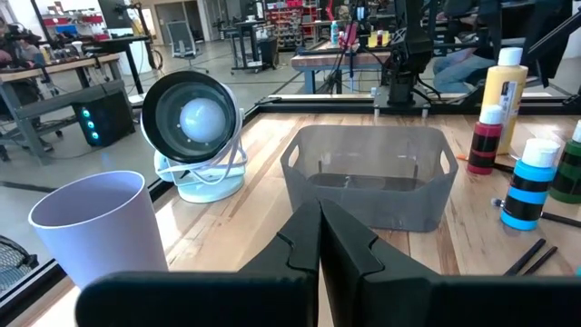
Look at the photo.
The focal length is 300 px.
Estimate the straight-line distance from the gripper tips to the white cap @ column 541, row 149. Report lengths in metres. Answer: 0.30
